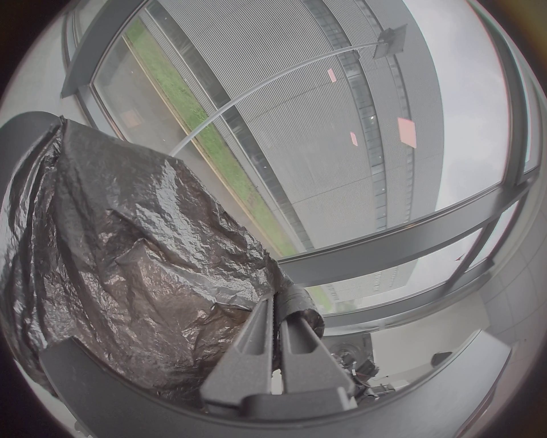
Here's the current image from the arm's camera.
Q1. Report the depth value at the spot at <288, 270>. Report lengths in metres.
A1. About 0.786 metres

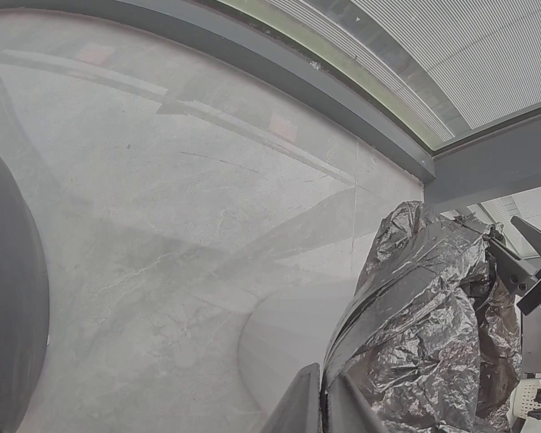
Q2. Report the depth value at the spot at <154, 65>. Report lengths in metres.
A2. About 0.293 metres

